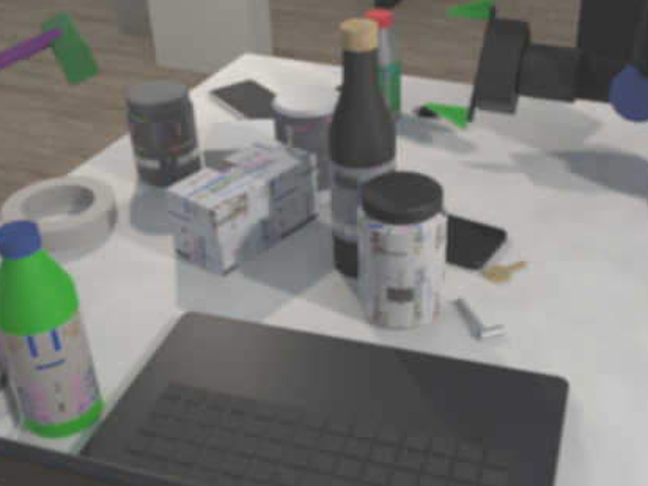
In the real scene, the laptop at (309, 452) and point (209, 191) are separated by 11.6 in, point to point.
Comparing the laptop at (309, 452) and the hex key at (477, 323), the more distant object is the hex key.
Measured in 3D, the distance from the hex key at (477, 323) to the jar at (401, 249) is 3.9 in.
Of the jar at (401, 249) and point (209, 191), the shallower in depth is the jar at (401, 249).
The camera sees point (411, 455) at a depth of 24.1 in.
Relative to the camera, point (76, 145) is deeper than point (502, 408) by 75.2 in.
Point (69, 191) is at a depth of 37.3 in.
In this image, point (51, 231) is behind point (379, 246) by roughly 6.3 in.
